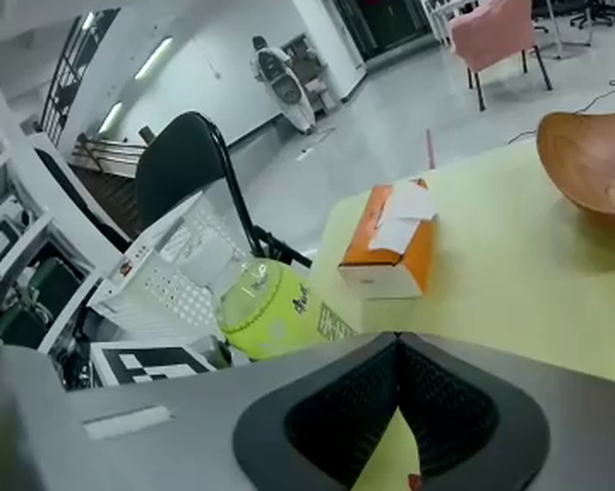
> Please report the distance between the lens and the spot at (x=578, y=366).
13.1 centimeters
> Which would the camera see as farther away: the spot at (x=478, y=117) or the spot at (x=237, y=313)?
the spot at (x=478, y=117)
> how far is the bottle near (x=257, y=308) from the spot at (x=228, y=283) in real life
2.5 centimeters
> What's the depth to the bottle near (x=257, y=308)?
14.8 centimeters
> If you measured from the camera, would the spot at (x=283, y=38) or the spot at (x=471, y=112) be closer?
the spot at (x=471, y=112)
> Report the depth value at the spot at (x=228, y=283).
15.9 centimeters
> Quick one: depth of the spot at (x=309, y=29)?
321.4 centimeters
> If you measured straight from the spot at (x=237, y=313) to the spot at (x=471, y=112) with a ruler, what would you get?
183.8 centimeters
